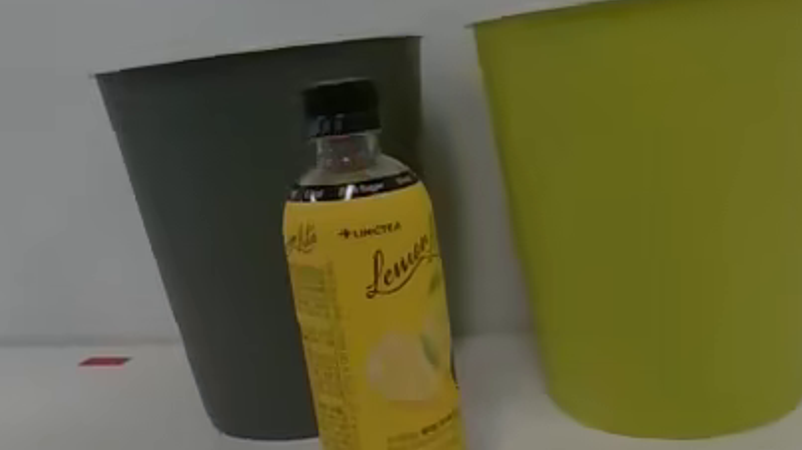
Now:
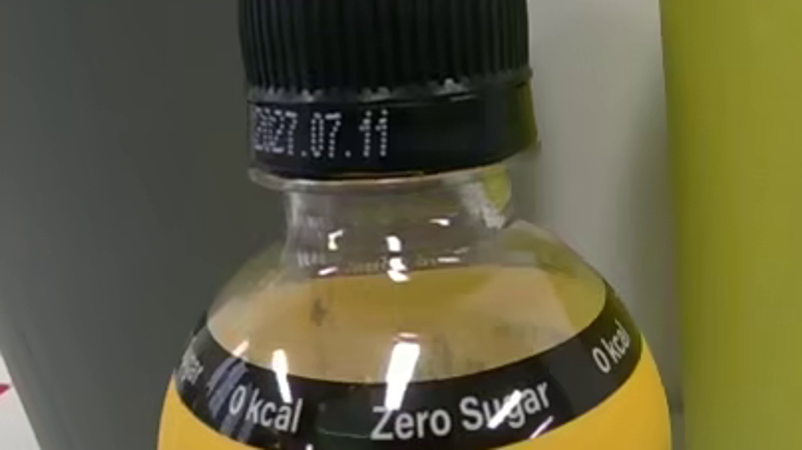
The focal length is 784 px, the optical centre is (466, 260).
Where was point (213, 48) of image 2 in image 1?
[276, 116]
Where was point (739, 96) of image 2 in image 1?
[507, 120]
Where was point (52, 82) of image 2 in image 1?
[209, 135]
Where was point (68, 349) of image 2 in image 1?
[208, 264]
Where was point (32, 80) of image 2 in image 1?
[201, 134]
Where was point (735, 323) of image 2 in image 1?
[527, 229]
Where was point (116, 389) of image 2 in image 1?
[231, 283]
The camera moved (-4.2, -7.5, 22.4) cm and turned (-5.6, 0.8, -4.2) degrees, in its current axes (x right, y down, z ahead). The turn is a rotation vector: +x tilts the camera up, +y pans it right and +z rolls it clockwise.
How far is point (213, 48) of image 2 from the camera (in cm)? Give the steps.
Same point in image 1: (276, 116)
Lens distortion: small
Corrected for the turn = (276, 116) rotated by (5.6, -0.8, 4.2) degrees = (274, 20)
Parallax in x = 274 − 213 = 61 px
Pixels from centre = 274 − 466 = -192 px
Depth = (focal length × move right − pixels from centre × move ahead) ÷ parallax = (784 × (-4.2) − (-192) × 22.4) ÷ 61 = (-3292.8 − (-4300.8)) ÷ 61 = 1008 ÷ 61 = 16.5 cm
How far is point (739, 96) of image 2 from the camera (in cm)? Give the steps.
Same point in image 1: (507, 120)
Lens distortion: small
Corrected for the turn = (507, 120) rotated by (5.6, -0.8, 4.2) degrees = (510, 43)
Parallax in x = 510 − 739 = -229 px
Pixels from centre = 510 − 466 = 44 px
Depth = (focal length × move right − pixels from centre × move ahead) ÷ parallax = (784 × (-4.2) − 44 × 22.4) ÷ (-229) = (-3292.8 − 985.6) ÷ (-229) = -4278.4 ÷ (-229) = 18.7 cm
